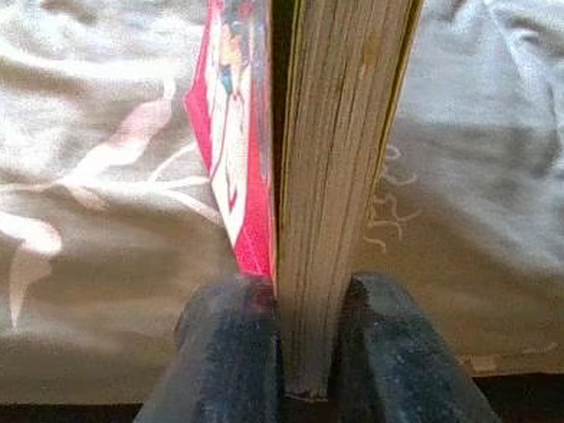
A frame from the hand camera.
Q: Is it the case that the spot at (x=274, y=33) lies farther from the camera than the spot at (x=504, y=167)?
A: no
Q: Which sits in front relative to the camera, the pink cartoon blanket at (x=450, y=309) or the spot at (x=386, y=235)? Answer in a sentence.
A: I don't see a pink cartoon blanket.
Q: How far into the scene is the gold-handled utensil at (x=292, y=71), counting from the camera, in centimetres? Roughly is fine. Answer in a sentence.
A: I can't find the gold-handled utensil in this picture.
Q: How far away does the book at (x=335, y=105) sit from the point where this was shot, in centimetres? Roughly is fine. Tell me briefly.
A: 7 cm from the camera.
